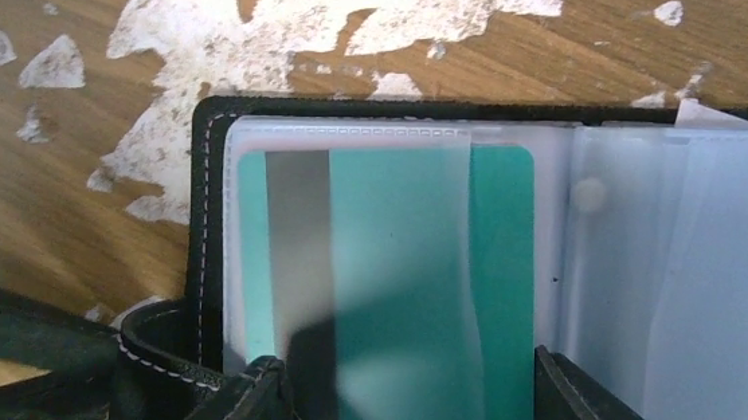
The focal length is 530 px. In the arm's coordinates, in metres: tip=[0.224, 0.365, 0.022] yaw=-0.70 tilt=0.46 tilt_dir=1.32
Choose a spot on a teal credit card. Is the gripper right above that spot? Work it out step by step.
Teal credit card: at (419, 293)
Where the gripper would land: (410, 385)
Error right in the picture: about 0.002 m
Error up in the picture: about 0.019 m
Picture right, in the arm's axes = (cos(yaw), sin(yaw)) = (cos(-0.70), sin(-0.70)) = (0.765, -0.644)
Picture up, in the arm's axes = (-sin(yaw), cos(yaw)) = (0.644, 0.765)
Move = error right * picture right + error up * picture up = 0.002 * (0.765, -0.644) + 0.019 * (0.644, 0.765) = (0.014, 0.013) m
New position = tip + move = (0.224, 0.365) + (0.014, 0.013) = (0.238, 0.378) m
Distance to move = sqrt(0.014^2 + 0.013^2) = 0.019 m
Lined up (within 0.02 m)? 0.019 < 0.02, so yes
